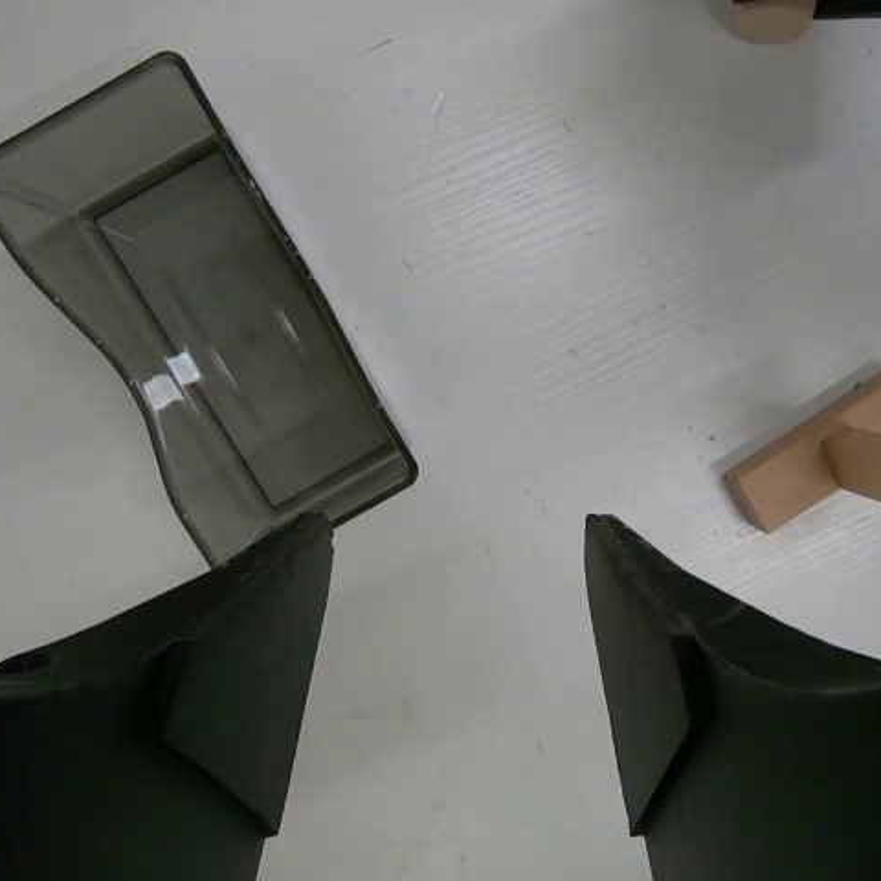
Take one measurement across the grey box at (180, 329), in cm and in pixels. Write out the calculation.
Actual span ≈ 8.4 cm
Opposite edges: (116, 368), (299, 257)
Span in pixels = √((299 − 116)² + (368 − 257)²) = 214 px
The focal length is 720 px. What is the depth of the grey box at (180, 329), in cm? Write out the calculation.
Distance = focal length × actual span / span in pixels = 720 × 8.4 / 214 = 28.3 cm
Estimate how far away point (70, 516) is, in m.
0.30
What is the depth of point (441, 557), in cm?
31.8
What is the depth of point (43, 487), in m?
0.30
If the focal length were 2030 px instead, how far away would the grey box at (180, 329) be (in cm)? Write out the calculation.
Distance = focal length × actual span / span in pixels = 2030 × 8.4 / 214 = 79.7 cm
